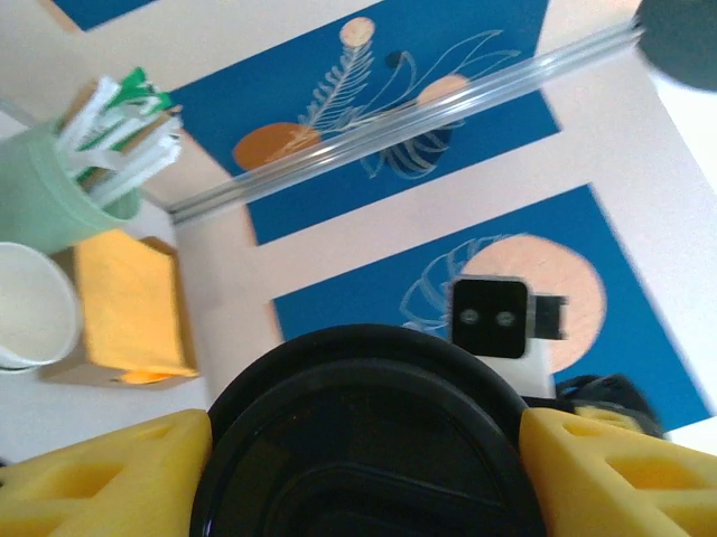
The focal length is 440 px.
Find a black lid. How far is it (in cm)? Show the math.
Position in the image: (364, 430)
Opposite edges: (214, 430), (517, 430)
Span in the image = 517 - 214 = 303 px
True span: about 6.2 cm
Distance from the camera = focal length * true span / span in the image = 440 * 6.2 / 303 = 9.0 cm
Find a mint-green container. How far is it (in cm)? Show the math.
Position in the image: (48, 213)
Opposite edges: (34, 128), (79, 241)
Span in the image = sqrt((79 - 34)^2 + (241 - 128)^2) = 122 px
True span: about 9.9 cm
Distance from the camera = focal length * true span / span in the image = 440 * 9.9 / 122 = 35.7 cm
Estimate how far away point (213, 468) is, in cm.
8.3
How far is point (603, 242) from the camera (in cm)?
75.0
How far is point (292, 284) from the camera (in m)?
0.829
